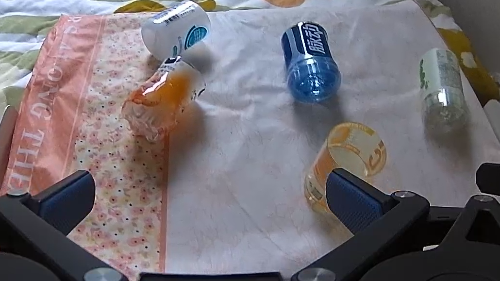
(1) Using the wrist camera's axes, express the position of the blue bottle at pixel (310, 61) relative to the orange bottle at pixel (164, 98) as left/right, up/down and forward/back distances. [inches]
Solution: 6.3 inches right, 1.6 inches up and 1.4 inches forward
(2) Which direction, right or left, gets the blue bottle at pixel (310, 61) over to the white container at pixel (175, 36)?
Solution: left
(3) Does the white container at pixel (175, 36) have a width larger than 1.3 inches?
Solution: yes
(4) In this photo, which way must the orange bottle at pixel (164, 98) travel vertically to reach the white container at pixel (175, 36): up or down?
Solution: up
